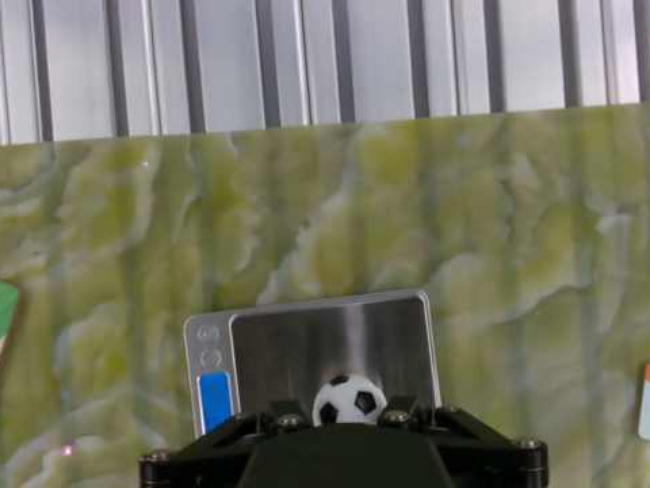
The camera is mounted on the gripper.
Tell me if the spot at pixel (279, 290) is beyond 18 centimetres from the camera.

yes

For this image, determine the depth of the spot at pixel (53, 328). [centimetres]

Maybe 33.0 centimetres.

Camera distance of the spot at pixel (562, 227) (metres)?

It's roughly 0.323 metres from the lens.

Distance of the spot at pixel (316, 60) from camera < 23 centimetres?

no

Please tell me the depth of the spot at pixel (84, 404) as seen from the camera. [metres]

I'd estimate 0.330 metres.

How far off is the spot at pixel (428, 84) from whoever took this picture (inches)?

Somewhere near 12.9 inches.

